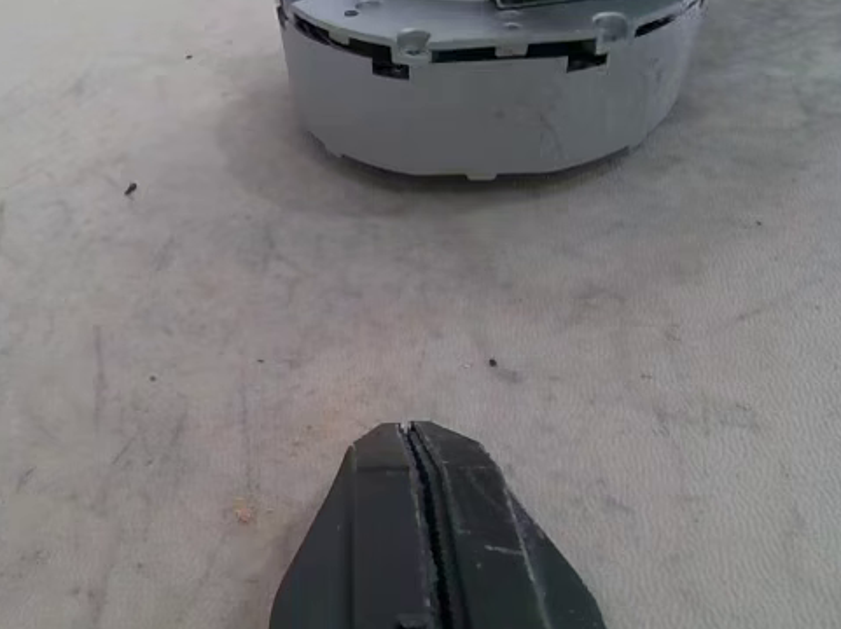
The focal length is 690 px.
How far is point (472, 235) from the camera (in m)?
0.124
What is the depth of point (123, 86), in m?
0.177
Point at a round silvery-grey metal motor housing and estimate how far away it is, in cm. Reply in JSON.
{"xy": [432, 69], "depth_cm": 11.8}
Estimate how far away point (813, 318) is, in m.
0.104
